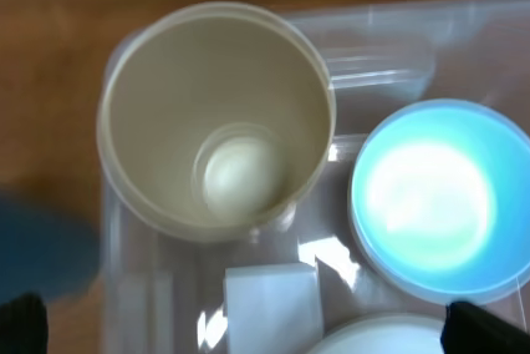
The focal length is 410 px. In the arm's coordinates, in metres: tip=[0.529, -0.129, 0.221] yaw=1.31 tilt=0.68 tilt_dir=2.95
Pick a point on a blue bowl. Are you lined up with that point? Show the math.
Blue bowl: at (453, 207)
Going straight down, the gripper lands at: (262, 277)
Gap right in the image ≈ 0.130 m
Gap up in the image ≈ 0.049 m
Image right, in the arm's axes = (cos(yaw), sin(yaw)) = (cos(1.31), sin(1.31)) = (0.258, 0.966)
Image up, in the arm's axes = (-sin(yaw), cos(yaw)) = (-0.966, 0.258)
Move = gap right × image right + gap up × image up = 0.130 × (0.258, 0.966) + 0.049 × (-0.966, 0.258) = (-0.014, 0.138) m
Goal = tip + move = (0.529, -0.129) + (-0.014, 0.138) = (0.515, 0.009) m
Distance to move = √((-0.014)² + 0.138²) = 0.139 m
Lined up (within 0.02 m)? 0.139 ≥ 0.02, so no
